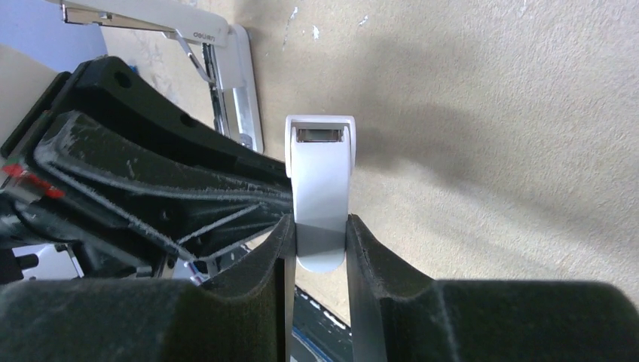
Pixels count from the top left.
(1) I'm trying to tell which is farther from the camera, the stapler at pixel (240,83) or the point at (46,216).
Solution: stapler at pixel (240,83)
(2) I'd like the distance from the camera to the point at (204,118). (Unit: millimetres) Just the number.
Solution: 344
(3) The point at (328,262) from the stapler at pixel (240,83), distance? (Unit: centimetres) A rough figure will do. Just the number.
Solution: 17
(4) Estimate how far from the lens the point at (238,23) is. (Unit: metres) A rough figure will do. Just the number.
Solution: 0.25
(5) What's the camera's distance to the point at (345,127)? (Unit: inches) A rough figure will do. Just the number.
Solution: 5
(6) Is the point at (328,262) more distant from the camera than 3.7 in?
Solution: Yes.
